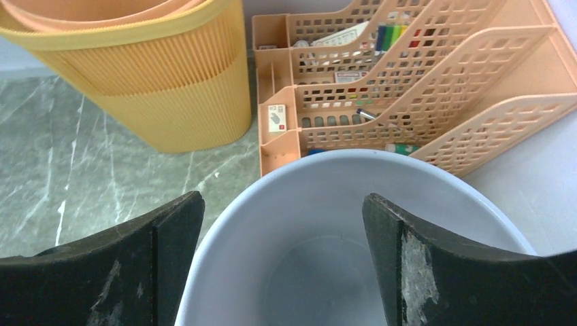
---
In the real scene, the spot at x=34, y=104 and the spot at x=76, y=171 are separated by 18.4 cm, point to point.
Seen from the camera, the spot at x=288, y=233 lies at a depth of 38.4 cm.
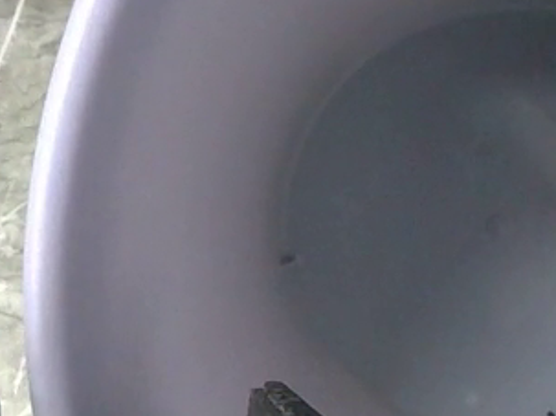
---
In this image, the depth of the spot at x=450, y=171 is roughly 38.3 cm.
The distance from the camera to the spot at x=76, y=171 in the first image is 51.7 cm.
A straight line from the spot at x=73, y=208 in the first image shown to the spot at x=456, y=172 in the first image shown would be 62.1 cm long.
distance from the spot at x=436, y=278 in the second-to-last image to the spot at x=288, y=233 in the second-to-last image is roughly 32.0 cm
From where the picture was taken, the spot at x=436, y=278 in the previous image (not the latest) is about 7.3 cm away.
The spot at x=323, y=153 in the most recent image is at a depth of 38.2 cm.
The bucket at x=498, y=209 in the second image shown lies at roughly 38.4 cm from the camera.
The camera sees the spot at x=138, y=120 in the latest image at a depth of 13.6 cm.
